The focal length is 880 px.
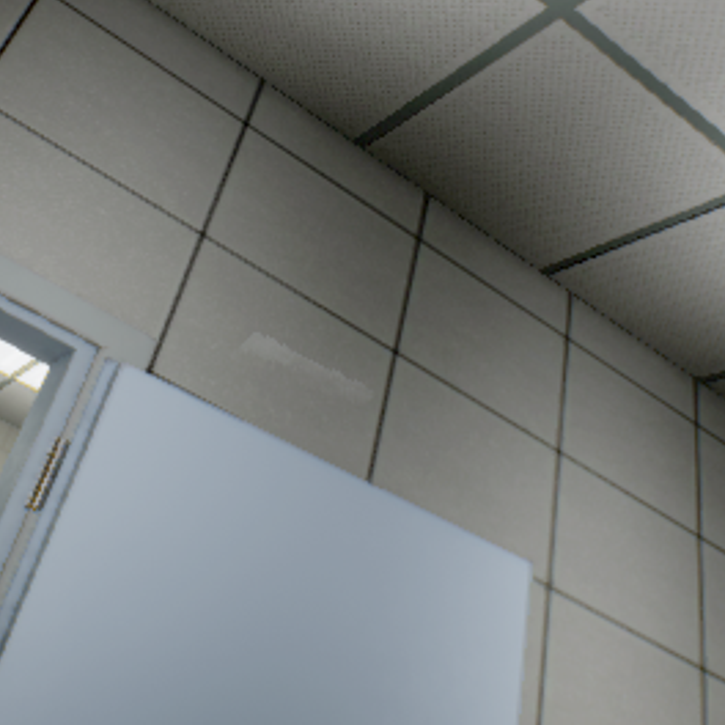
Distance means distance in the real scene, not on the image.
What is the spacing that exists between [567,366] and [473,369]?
0.53 m

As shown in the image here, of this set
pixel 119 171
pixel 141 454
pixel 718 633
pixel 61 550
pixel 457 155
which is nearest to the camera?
pixel 61 550

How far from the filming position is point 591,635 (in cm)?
341

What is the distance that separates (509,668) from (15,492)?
4.90 ft

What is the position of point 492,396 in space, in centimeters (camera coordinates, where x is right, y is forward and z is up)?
(46, 340, -9)

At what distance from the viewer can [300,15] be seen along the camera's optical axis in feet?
8.92

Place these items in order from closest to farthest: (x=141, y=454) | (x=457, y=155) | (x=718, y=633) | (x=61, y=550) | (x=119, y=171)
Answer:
(x=61, y=550), (x=141, y=454), (x=119, y=171), (x=457, y=155), (x=718, y=633)

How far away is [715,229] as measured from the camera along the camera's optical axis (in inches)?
129

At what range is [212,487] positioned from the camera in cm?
243

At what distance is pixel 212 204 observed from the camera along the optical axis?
110 inches

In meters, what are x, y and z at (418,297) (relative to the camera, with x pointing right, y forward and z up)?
(0.19, 3.28, 0.26)

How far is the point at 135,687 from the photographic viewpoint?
220cm

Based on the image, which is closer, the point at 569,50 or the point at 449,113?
the point at 569,50

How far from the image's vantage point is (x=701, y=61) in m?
2.61

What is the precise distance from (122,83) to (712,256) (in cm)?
226

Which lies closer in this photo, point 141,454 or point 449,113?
point 141,454

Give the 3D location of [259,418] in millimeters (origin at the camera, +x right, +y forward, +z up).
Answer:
(-322, 2728, -143)

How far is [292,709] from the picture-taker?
94.8 inches

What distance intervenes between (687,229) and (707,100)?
662mm

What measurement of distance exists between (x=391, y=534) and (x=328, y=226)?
3.42 feet

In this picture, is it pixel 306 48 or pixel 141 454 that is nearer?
pixel 141 454

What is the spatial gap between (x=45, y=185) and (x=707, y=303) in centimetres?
263

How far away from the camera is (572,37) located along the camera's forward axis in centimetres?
261
